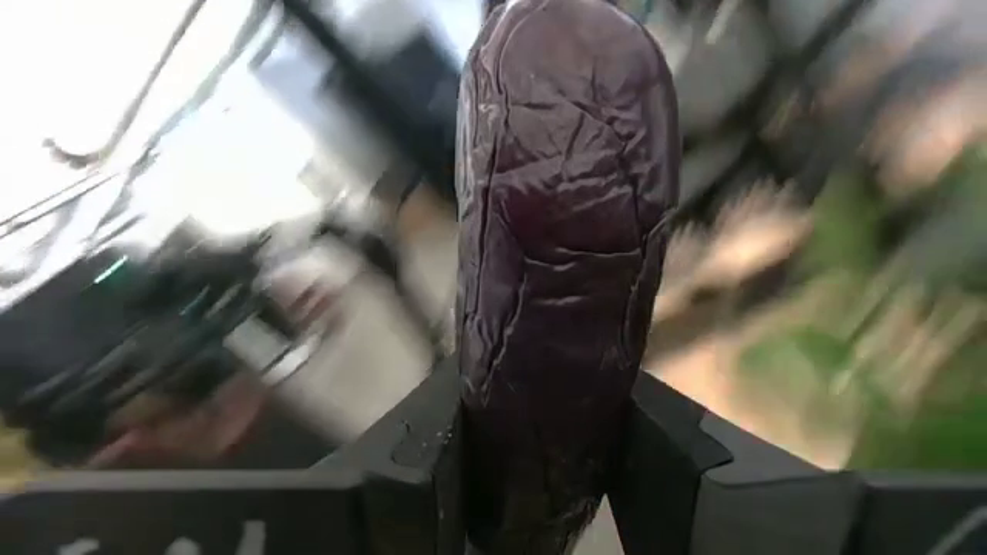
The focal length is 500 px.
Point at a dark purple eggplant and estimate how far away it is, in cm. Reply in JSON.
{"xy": [563, 232], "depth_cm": 7.1}
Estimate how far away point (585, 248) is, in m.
0.072
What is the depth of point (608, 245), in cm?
7.2
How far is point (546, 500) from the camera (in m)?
0.086
